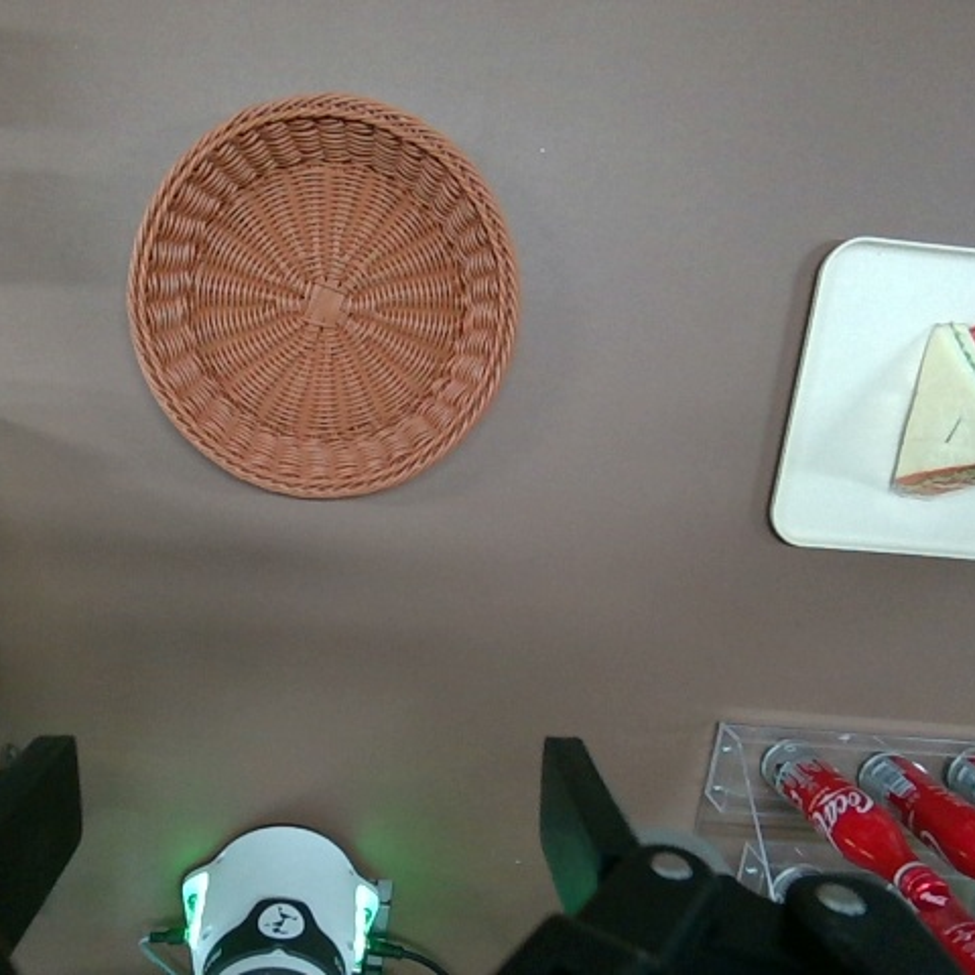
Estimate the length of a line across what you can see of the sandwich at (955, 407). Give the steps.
True size ≈ 14.1 cm
Endpoints: (955, 323), (955, 490)
Size in pixels = 490 - 323 = 167 px
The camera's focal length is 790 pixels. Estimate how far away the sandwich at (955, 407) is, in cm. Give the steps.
Distance = focal length * true size / size in pixels = 790 * 14.1 / 167 = 66.7 cm
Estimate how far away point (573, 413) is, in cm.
67.3
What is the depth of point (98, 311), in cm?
63.7
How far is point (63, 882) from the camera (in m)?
0.754
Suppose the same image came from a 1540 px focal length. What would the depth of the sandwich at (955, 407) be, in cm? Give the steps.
Distance = focal length * true size / size in pixels = 1540 * 14.1 / 167 = 130.0 cm
